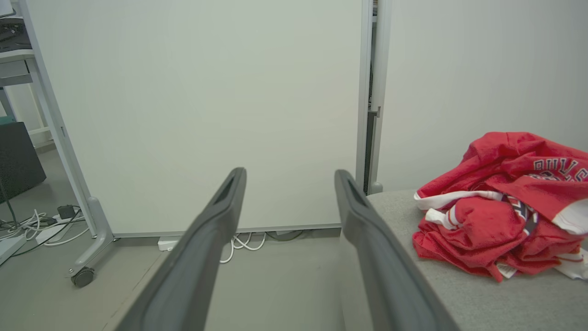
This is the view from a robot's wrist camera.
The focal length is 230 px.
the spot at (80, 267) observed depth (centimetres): 73.6
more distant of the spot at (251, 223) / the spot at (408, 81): spot at (251, 223)
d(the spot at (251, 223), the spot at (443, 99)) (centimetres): 77.6
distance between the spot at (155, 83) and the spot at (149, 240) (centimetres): 66.4
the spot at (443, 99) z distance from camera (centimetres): 68.4
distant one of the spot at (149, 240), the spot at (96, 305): spot at (149, 240)
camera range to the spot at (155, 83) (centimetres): 67.7
